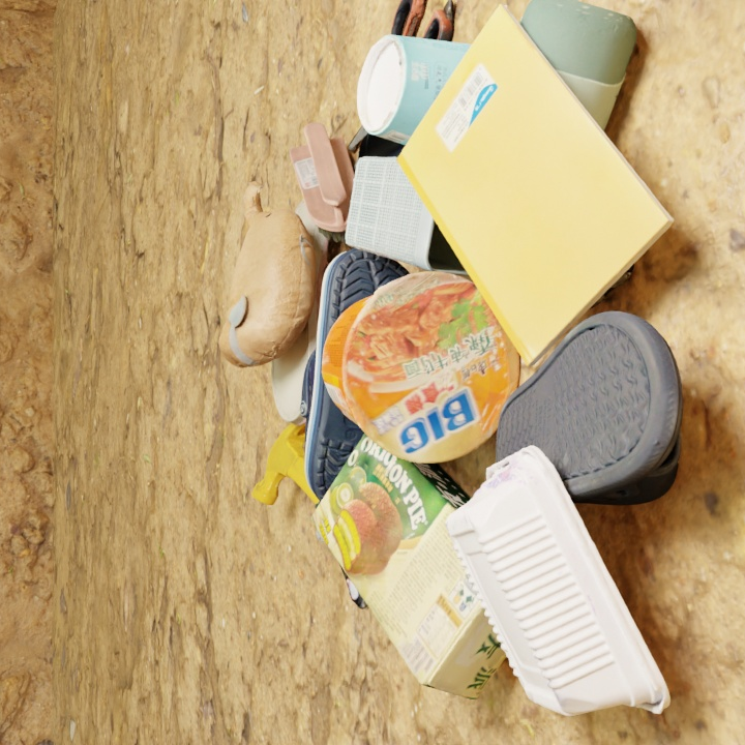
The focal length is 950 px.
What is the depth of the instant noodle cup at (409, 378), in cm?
79.1
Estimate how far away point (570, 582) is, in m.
0.582
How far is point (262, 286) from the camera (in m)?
0.983
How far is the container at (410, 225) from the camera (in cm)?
80.2
